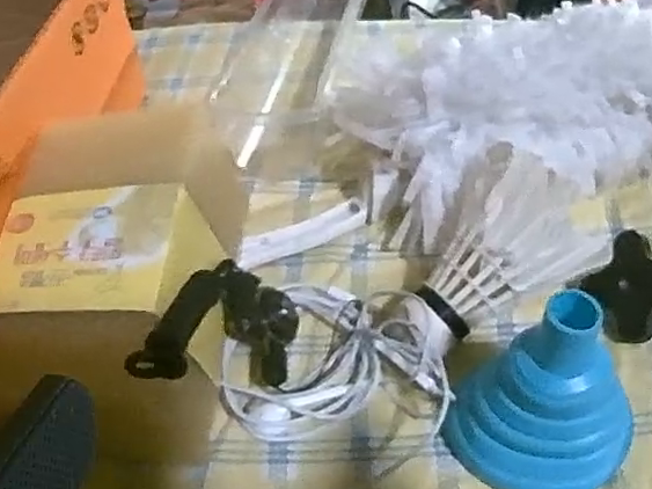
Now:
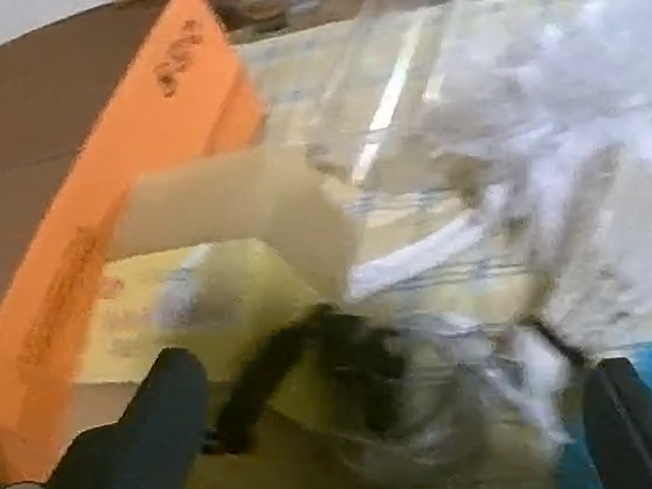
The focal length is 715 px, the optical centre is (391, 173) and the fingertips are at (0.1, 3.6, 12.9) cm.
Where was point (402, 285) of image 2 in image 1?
[286, 260]
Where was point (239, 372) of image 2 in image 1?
[166, 303]
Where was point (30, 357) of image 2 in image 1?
out of view
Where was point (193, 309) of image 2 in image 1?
[113, 245]
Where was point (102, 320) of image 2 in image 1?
[11, 253]
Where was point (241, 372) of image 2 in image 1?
[168, 303]
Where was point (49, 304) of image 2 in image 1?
out of view
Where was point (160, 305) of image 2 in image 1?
[76, 240]
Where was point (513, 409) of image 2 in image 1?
[402, 369]
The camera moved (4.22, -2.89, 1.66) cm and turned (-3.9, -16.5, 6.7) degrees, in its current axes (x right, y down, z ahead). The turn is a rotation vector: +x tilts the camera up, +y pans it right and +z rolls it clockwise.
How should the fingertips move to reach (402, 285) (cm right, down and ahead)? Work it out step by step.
In image 1: (286, 260)
Lens distortion: small
Without the rotation = (286, 260) rotated by (3.9, 16.5, -6.7) degrees = (501, 210)
Disparity in x = 501 - 402 = 99 px
Pixels from centre = 501 - 391 = 110 px
Depth = (focal length * move right - pixels from centre * move ahead) / disparity = (715 * 4.22 - 110 * 1.66) / 99 = (3017.3 - 182.6) / 99 = 2834.7 / 99 = 28.6 cm
Right of the camera = (x - centre x) * depth / focal length = (402 - 391) * 28.6 / 715 = 0.4 cm
Down from the camera = (y - centre y) * depth / focal length = (285 - 173) * 28.6 / 715 = 4.5 cm
Offset = (right, down, depth) - fingertips = (0.4, 4.5, 28.6) - (0.1, 3.6, 12.9) = (0.3, 0.9, 15.7) cm
Between the fingers? no
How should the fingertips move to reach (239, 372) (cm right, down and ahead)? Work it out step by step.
In image 1: (166, 303)
Lens distortion: small
Without the rotation = (166, 303) rotated by (3.9, 16.5, -6.7) degrees = (393, 261)
Disparity in x = 393 - 239 = 154 px
Pixels from centre = 393 - 391 = 2 px
Depth = (focal length * move right - pixels from centre * move ahead) / disparity = (715 * 4.22 - 2 * 1.66) / 154 = (3017.3 - 3.32) / 154 = 3013.98 / 154 = 19.6 cm
Right of the camera: about -4.4 cm
Down from the camera: about 5.7 cm
Offset = (right, down, depth) - fingertips = (-4.4, 5.7, 19.6) - (0.1, 3.6, 12.9) = (-4.5, 2.1, 6.7) cm
Between the fingers? no
